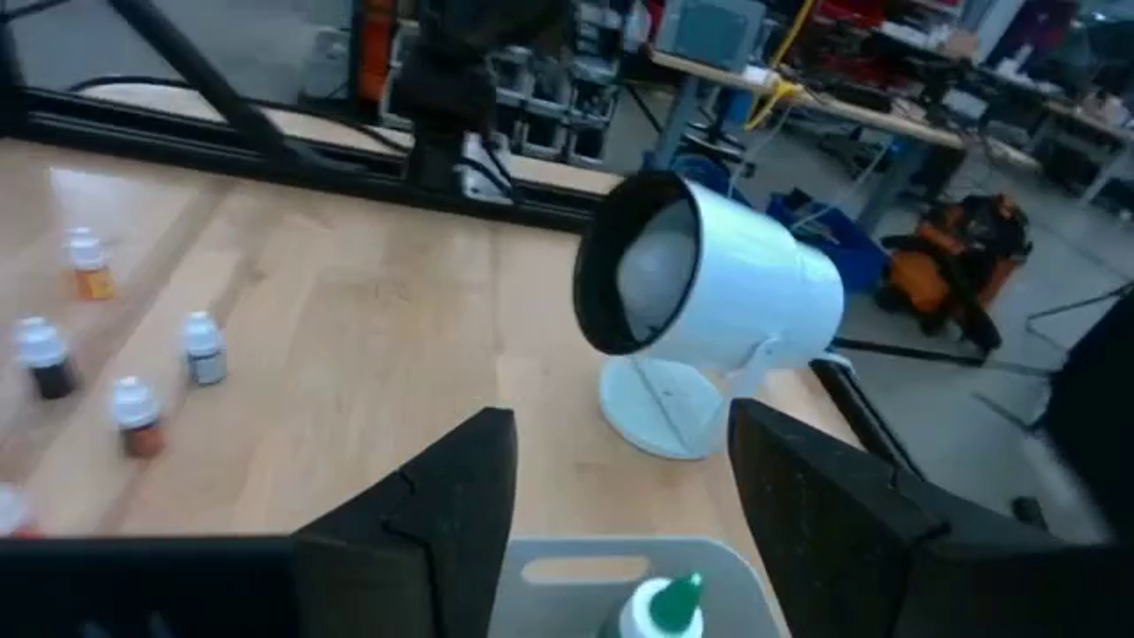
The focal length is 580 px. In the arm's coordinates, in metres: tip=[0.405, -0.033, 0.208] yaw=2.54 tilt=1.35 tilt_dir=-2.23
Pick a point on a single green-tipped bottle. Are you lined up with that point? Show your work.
Single green-tipped bottle: at (660, 608)
Where the gripper would land if it went straight down: below the image
Gap right in the image ≈ 0.048 m
Gap up in the image ≈ 0.028 m
Image right, in the arm's axes = (cos(yaw), sin(yaw)) = (cos(2.54), sin(2.54)) = (-0.824, 0.566)
Image up, in the arm's axes = (-sin(yaw), cos(yaw)) = (-0.566, -0.824)
Move = gap right × image right + gap up × image up = 0.048 × (-0.824, 0.566) + 0.028 × (-0.566, -0.824) = (-0.055, 0.004) m
Goal = tip + move = (0.405, -0.033) + (-0.055, 0.004) = (0.350, -0.029) m
Distance to move = √((-0.055)² + 0.004²) = 0.055 m
Lined up (within 0.02 m)? 0.055 ≥ 0.02, so no
